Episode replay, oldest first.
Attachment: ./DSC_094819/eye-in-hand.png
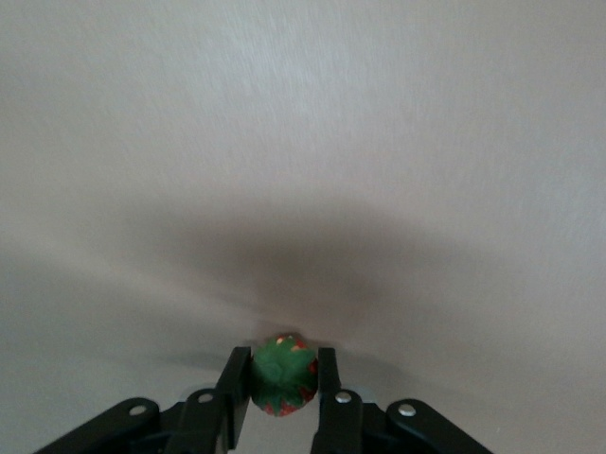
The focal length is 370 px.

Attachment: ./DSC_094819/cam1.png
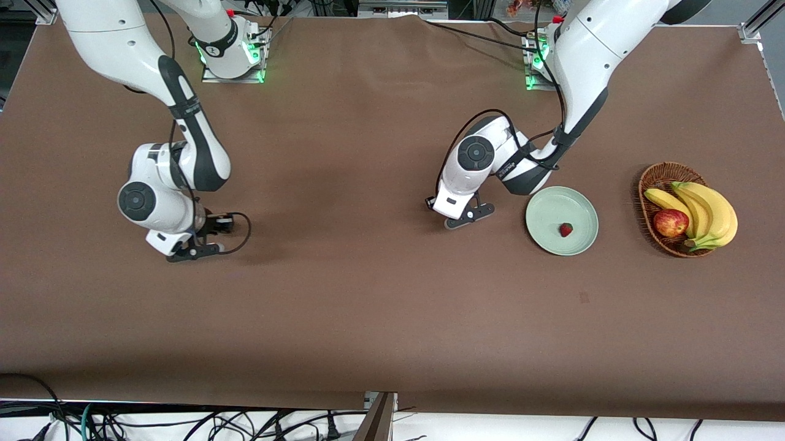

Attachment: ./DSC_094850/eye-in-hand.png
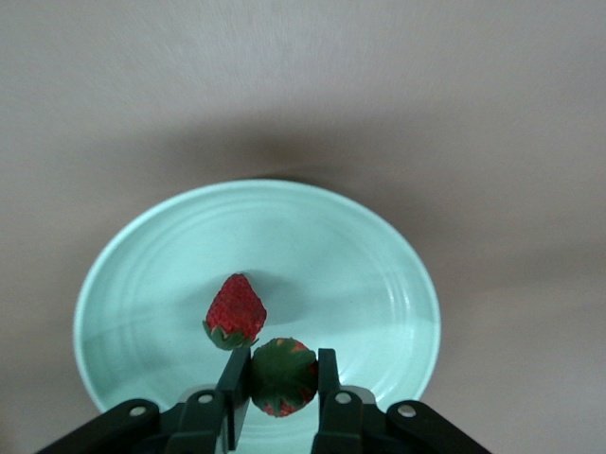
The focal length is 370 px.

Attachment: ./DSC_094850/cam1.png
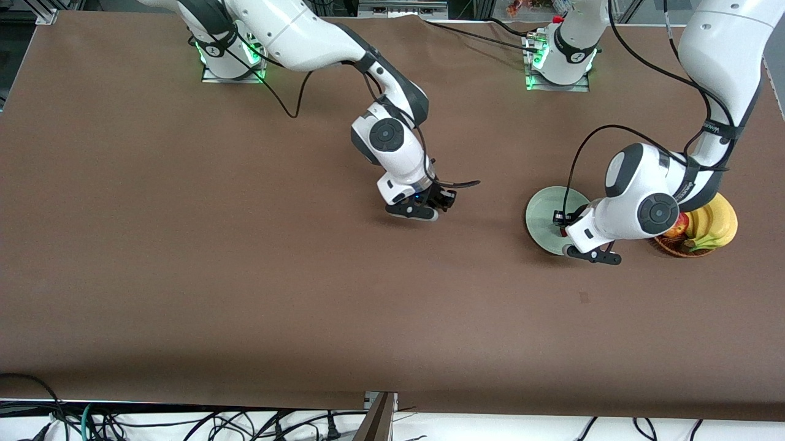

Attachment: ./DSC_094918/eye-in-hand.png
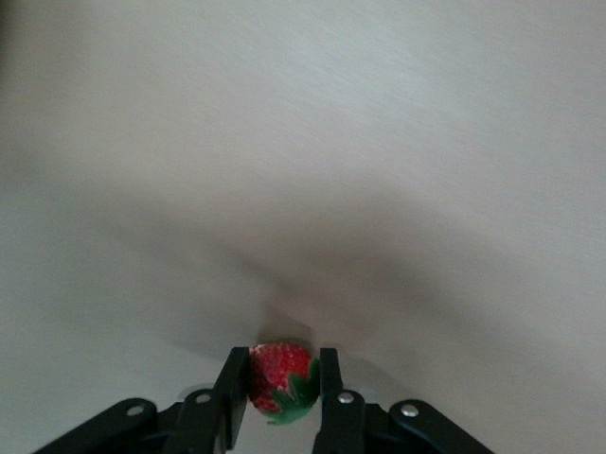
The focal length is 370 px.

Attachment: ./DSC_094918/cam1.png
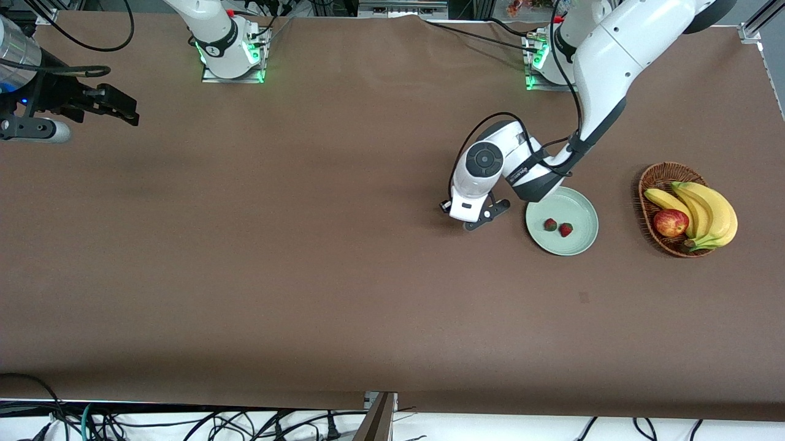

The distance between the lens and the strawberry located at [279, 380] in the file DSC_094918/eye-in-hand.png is 5.6 in.
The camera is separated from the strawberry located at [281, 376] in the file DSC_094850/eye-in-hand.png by 5.5 in.
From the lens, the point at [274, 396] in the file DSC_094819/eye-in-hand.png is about 5.4 in away.
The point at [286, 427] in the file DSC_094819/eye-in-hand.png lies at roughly 6.9 in from the camera.
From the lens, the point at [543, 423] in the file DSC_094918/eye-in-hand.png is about 6.3 in away.
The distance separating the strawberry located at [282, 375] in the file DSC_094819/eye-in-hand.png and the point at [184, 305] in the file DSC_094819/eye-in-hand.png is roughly 2.2 in.
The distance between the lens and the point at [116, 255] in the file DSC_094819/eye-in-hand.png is 6.2 in.
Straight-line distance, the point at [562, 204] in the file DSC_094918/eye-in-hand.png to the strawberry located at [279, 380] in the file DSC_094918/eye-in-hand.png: 5.1 in.
